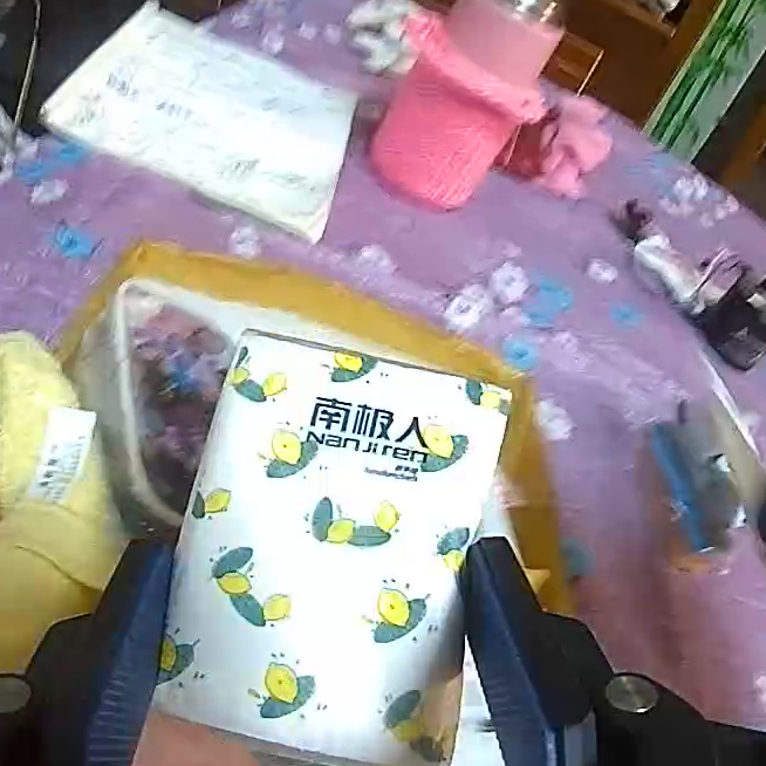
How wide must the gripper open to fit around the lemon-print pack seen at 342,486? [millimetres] Roughly 44 mm.
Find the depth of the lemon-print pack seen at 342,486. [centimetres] It's roughly 11.4 cm from the lens.
